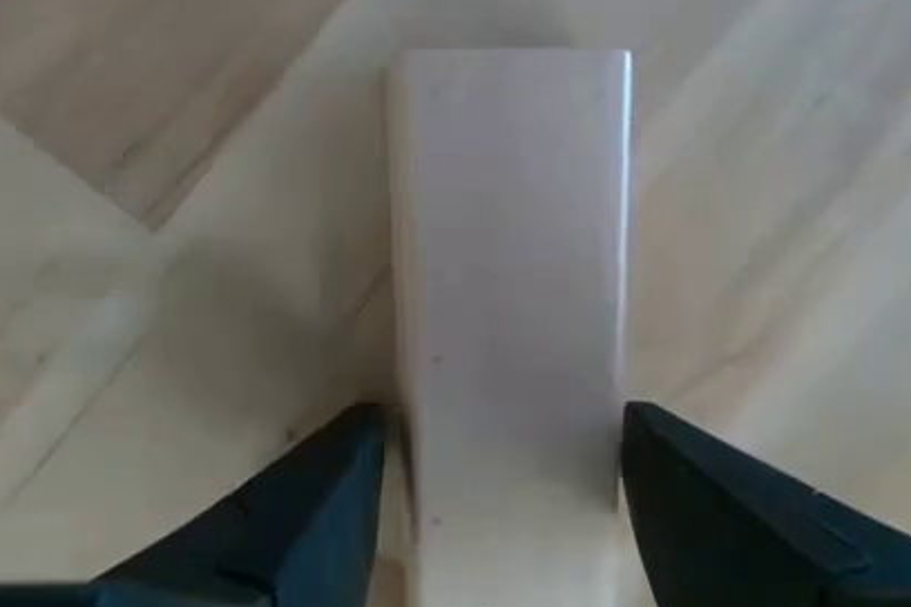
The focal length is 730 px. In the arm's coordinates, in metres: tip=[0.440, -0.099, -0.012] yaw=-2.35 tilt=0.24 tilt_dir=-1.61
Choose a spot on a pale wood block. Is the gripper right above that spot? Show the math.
Pale wood block: pixel (507, 117)
Going straight down, the gripper lands at: (507, 434)
Gap right in the image ~ -0.005 m
Gap up in the image ~ 0.046 m
Image right, in the arm's axes = (cos(yaw), sin(yaw)) = (cos(-2.35), sin(-2.35)) = (-0.703, -0.711)
Image up, in the arm's axes = (-sin(yaw), cos(yaw)) = (0.711, -0.703)
Move = gap right * image right + gap up * image up = -0.005 * (-0.703, -0.711) + 0.046 * (0.711, -0.703) = (0.036, -0.029) m
Target = tip + move = (0.440, -0.099) + (0.036, -0.029) = (0.476, -0.128) m
Distance to move = sqrt(0.036**2 + (-0.029)**2) = 0.046 m
Lined up (within 0.02 m)? 0.046 >= 0.02, so no
